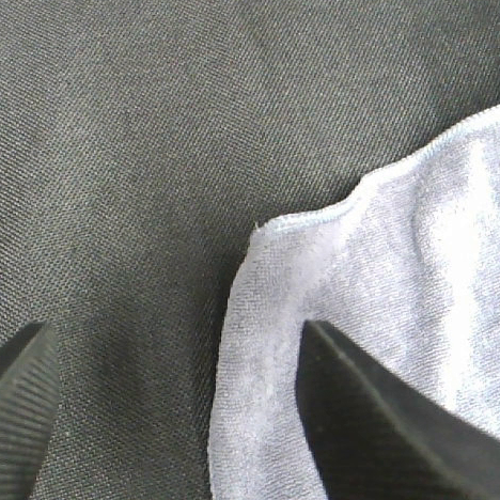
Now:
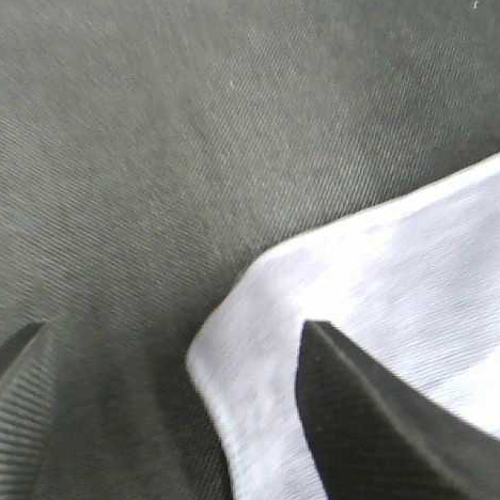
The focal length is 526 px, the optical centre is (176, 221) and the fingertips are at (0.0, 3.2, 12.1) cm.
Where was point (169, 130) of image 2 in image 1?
[228, 37]
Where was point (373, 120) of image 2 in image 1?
[437, 28]
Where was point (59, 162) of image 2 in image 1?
[121, 69]
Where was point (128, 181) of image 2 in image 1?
[187, 88]
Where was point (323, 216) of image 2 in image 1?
[379, 127]
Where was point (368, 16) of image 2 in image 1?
out of view
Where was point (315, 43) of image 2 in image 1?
out of view
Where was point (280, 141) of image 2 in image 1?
[340, 51]
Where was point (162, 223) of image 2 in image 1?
[221, 131]
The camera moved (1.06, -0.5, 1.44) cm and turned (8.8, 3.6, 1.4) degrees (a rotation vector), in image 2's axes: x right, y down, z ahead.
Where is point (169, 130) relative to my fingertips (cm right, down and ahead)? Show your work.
Match in image 1: (228, 37)
Lens distortion: small
Without the rotation = (228, 37) rotated by (-8.8, -3.6, -1.4) degrees = (190, 123)
Shift in x = 190 - 169 = 21 px
Pixels from centre = 190 - 176 = 14 px
Depth = (focal length * move right - pixels from centre * move ahead) / shift = (526 * 1.06 - 14 * 1.44) / 21 = (557.56 - 20.16) / 21 = 537.4 / 21 = 25.6 cm
Right of the camera = (x - centre x) * depth / focal length = (169 - 176) * 25.6 / 526 = -0.3 cm
Down from the camera = (y - centre y) * depth / focal length = (130 - 221) * 25.6 / 526 = -4.4 cm
From the fingertips = (right, down, depth) - fingertips = (-0.3, -4.4, 25.6) - (0.0, 3.2, 12.1) = (-0.3, -7.6, 13.5) cm
If I closed now, would that point be between the fingertips? no
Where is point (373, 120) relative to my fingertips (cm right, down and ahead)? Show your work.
Match in image 1: (437, 28)
Lens distortion: small, but there's too little parallax to triangulate reliably
Estimated depth ≈ 26.0 cm
Right of the camera = (x - centre x) * depth / focal length = (373 - 176) * 26.0 / 526 = 9.7 cm
Down from the camera = (y - centre y) * depth / focal length = (120 - 221) * 26.0 / 526 = -5.0 cm
From the fingertips = (right, down, depth) - fingertips = (9.7, -5.0, 26.0) - (0.0, 3.2, 12.1) = (9.7, -8.2, 13.9) cm
If I closed now, would that point be between the fingertips? no
